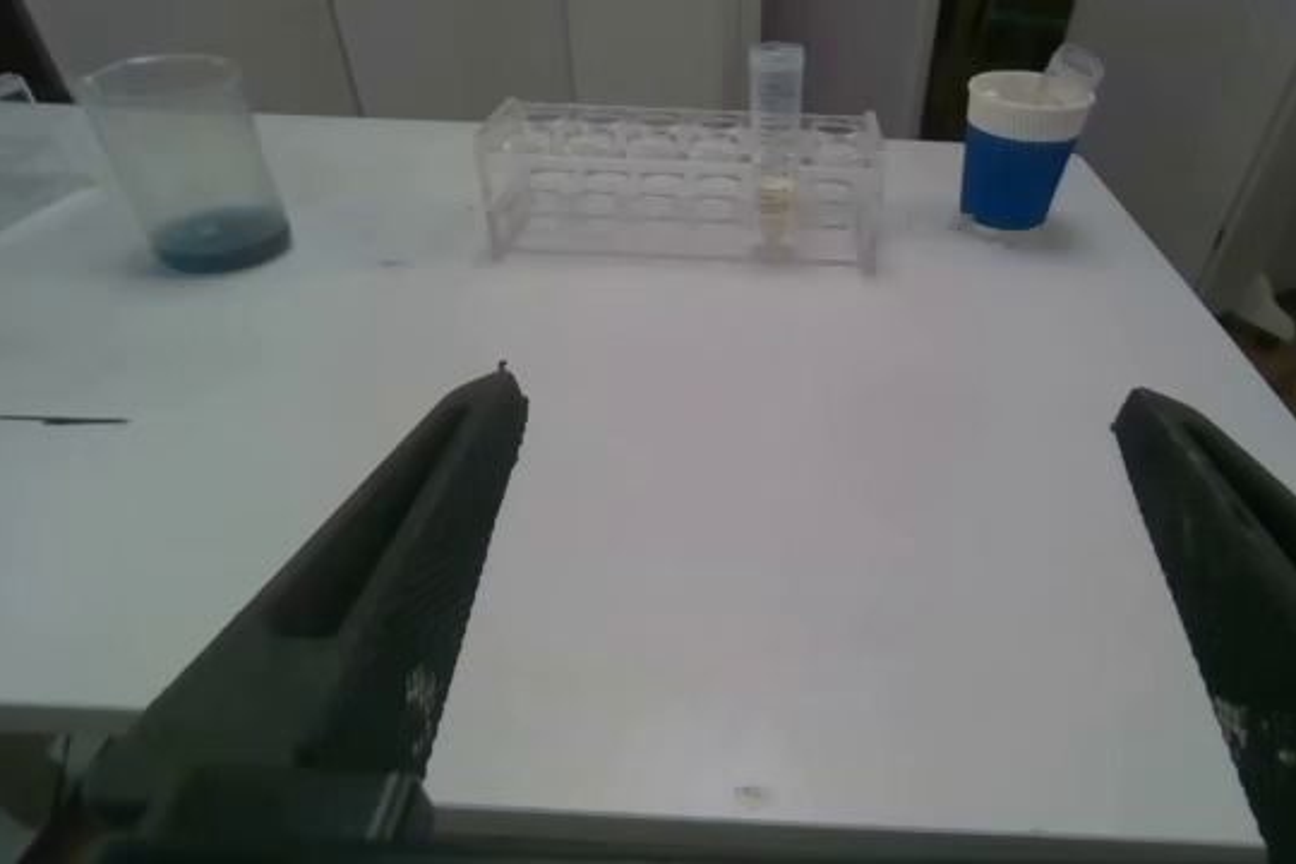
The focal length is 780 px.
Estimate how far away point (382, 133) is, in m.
0.638
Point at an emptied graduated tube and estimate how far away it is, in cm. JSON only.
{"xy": [774, 56], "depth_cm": 42.6}
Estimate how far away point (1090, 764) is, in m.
0.241
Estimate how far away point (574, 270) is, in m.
0.474
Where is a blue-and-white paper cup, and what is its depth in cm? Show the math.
Pixel: (1026, 123)
Edge pixels: (1019, 229), (1033, 73)
Apparent size = sqrt((1033 - 1019)**2 + (229 - 73)**2) = 157 px
True size ~ 9.9 cm
Distance from the camera = focal length * true size / apparent size = 780 * 9.9 / 157 = 49.2 cm
